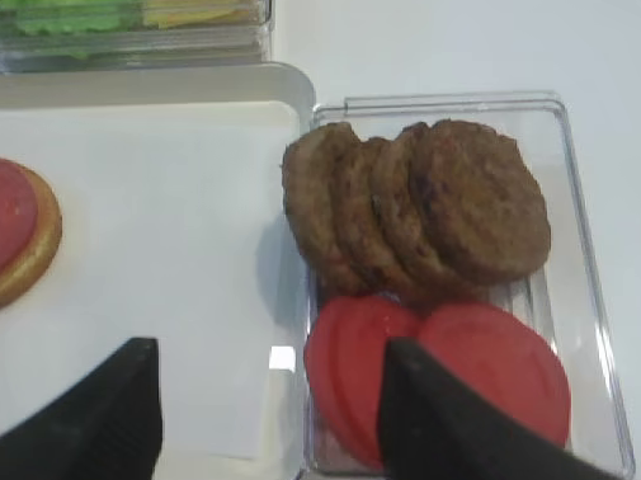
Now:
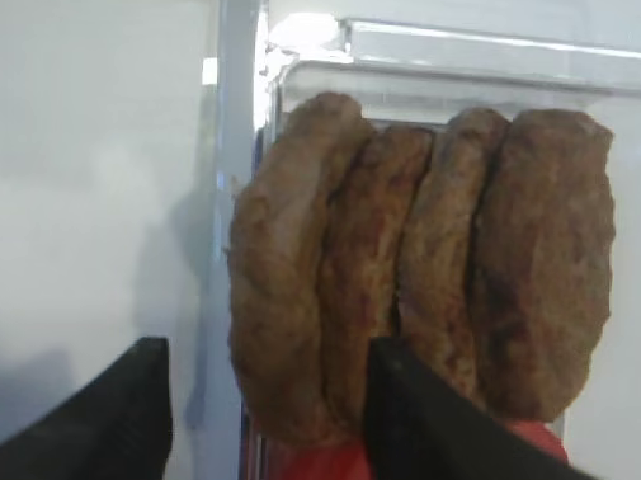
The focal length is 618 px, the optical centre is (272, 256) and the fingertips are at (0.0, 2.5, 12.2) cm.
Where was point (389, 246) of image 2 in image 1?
[362, 168]
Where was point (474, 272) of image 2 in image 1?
[410, 177]
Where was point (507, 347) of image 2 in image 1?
[431, 206]
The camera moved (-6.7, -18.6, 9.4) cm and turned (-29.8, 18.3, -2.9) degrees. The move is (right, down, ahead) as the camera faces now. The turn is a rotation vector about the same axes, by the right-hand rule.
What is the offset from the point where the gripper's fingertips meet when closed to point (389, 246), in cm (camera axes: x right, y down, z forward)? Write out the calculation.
Match in image 1: (362, 168)
Lens distortion: small
Without the rotation = (362, 168) rotated by (29.8, -18.3, 2.9) degrees = (171, -228)
Disparity in y = -228 - 246 = -474 px
Pixels from centre = -228 - 256 = -484 px
Depth = (focal length · move down - pixels from centre · move ahead) / disparity = (618 · (-18.6) - (-484) · 9.4) / (-474) = (-11494.8 - (-4549.6)) / (-474) = -6945.2 / (-474) = 14.7 cm
Right of the camera = (x - centre x) · depth / focal length = (389 - 272) · 14.7 / 618 = 2.8 cm
Down from the camera = (y - centre y) · depth / focal length = (246 - 256) · 14.7 / 618 = -0.2 cm
From the fingertips = (right, down, depth) - fingertips = (2.8, -0.2, 14.7) - (0.0, 2.5, 12.2) = (2.8, -2.7, 2.5) cm
If I closed now, would that point be between the fingertips? no
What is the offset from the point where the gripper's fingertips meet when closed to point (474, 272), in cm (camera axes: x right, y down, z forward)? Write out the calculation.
Match in image 1: (410, 177)
Lens distortion: small
Without the rotation = (410, 177) rotated by (29.8, -18.3, 2.9) degrees = (228, -203)
Disparity in y = -203 - 272 = -475 px
Pixels from centre = -203 - 256 = -459 px
Depth = (focal length · move down - pixels from centre · move ahead) / disparity = (618 · (-18.6) - (-459) · 9.4) / (-475) = (-11494.8 - (-4314.6)) / (-475) = -7180.2 / (-475) = 15.1 cm
Right of the camera = (x - centre x) · depth / focal length = (474 - 272) · 15.1 / 618 = 4.9 cm
Down from the camera = (y - centre y) · depth / focal length = (272 - 256) · 15.1 / 618 = 0.4 cm
From the fingertips = (right, down, depth) - fingertips = (4.9, 0.4, 15.1) - (0.0, 2.5, 12.2) = (4.9, -2.1, 2.9) cm
If I closed now, would that point be between the fingertips? no
